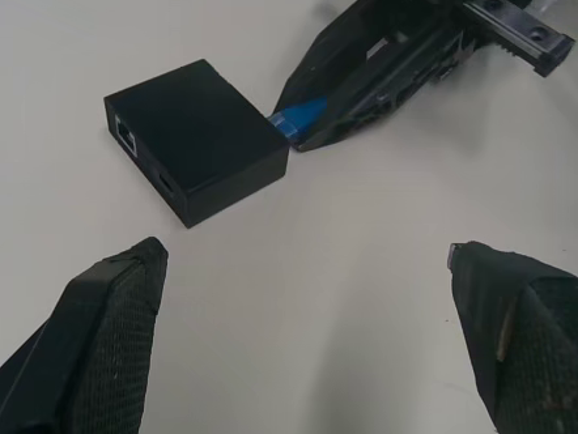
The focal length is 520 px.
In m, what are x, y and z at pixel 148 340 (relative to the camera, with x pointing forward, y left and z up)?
(0.090, 0.025, -0.022)

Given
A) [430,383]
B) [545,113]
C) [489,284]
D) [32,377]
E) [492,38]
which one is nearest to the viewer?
[32,377]

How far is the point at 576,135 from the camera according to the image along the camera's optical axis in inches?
8.82

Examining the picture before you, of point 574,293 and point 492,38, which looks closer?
point 574,293

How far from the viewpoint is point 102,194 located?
0.176 m

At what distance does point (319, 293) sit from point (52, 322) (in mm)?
104

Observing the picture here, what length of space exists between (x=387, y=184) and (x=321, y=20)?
10.1 cm

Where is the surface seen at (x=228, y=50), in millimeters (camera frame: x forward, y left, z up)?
(225, 27, 73)

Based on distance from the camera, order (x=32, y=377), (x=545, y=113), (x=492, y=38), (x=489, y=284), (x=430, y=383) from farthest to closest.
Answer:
(x=545, y=113), (x=492, y=38), (x=430, y=383), (x=489, y=284), (x=32, y=377)

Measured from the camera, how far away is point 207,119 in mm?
178

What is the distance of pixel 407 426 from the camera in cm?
14.4

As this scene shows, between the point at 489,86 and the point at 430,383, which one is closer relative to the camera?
the point at 430,383

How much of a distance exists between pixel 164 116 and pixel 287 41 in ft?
0.277

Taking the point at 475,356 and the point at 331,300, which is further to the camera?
the point at 331,300

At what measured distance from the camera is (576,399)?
0.064 m

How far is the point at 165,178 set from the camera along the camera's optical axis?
16.7 centimetres

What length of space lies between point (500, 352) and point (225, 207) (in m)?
0.113

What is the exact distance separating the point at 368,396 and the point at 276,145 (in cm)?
8.4

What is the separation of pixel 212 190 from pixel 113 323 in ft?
0.315

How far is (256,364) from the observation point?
0.146m

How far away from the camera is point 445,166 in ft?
0.661

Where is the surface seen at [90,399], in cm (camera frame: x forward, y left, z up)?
(6.3, 2.5, -2.3)

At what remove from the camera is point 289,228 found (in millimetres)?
177
